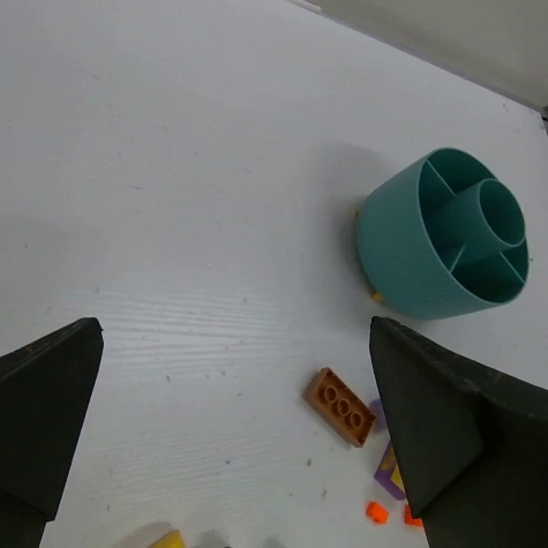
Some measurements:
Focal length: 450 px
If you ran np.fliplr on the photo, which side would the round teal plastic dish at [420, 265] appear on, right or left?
Left.
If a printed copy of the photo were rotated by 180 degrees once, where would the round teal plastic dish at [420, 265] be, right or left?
Left.
